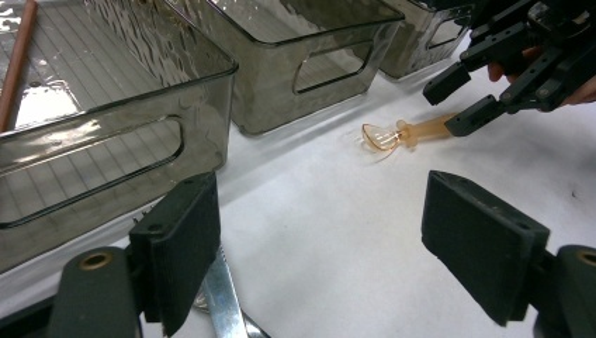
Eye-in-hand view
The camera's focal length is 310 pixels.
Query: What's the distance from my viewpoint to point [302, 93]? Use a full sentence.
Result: Point [302, 93] sits 22.6 centimeters from the camera.
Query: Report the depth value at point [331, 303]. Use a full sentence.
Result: The estimated depth of point [331, 303] from the camera is 16.3 centimeters.
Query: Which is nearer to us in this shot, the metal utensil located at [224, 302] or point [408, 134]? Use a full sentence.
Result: Looking at the metal utensil located at [224, 302] and point [408, 134], what sits nearer the lens is the metal utensil located at [224, 302].
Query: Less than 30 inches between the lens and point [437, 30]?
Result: Yes.
